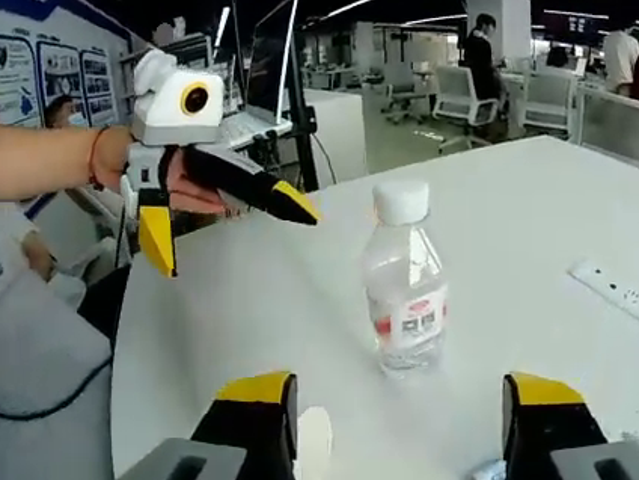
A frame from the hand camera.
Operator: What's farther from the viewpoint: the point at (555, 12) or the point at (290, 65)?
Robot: point at (555, 12)
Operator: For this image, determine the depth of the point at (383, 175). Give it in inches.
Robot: 25.5
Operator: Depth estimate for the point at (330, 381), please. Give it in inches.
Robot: 10.6
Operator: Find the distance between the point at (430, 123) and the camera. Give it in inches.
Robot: 149.2
